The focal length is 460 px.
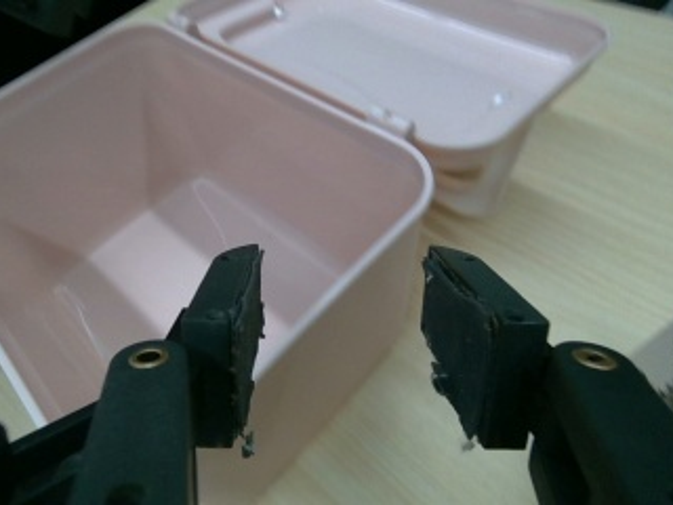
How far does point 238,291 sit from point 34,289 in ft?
0.922

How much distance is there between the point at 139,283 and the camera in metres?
0.303

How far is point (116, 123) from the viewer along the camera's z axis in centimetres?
27.9

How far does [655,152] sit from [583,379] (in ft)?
1.135

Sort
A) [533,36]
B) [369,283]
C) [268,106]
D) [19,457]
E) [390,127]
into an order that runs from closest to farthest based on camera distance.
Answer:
[19,457], [369,283], [390,127], [268,106], [533,36]

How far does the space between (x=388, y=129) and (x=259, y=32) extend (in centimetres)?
15.5

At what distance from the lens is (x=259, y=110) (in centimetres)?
23.3

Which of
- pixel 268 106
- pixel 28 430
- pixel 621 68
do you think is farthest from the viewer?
pixel 621 68

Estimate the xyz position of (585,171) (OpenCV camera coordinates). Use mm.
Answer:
(175, -57, 335)

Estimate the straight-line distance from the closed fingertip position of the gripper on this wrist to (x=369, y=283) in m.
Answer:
0.051

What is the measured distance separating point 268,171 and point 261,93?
0.191 feet

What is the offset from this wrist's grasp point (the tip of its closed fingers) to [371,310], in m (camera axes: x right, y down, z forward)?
(0.013, 0.017, 0.072)

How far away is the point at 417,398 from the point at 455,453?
3.2 cm

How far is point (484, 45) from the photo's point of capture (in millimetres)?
285

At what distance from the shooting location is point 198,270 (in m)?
0.306

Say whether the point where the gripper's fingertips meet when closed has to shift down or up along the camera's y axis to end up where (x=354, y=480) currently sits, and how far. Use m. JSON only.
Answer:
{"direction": "down", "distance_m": 0.108}

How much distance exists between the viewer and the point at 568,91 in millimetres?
383

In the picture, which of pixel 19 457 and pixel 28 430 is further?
pixel 28 430

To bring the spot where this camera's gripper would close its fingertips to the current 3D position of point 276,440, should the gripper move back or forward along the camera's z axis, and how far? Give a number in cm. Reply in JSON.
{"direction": "forward", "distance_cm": 7.7}

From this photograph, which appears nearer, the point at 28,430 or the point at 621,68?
the point at 28,430

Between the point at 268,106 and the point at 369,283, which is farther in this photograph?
the point at 268,106

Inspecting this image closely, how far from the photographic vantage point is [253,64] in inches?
9.47

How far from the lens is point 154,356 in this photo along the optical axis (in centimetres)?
6.8

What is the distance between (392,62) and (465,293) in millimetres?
220

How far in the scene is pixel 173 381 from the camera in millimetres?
62

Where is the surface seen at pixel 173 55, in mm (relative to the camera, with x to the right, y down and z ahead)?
(-94, -113, 256)

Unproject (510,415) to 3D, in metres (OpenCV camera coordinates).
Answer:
(0.028, 0.027, 0.077)
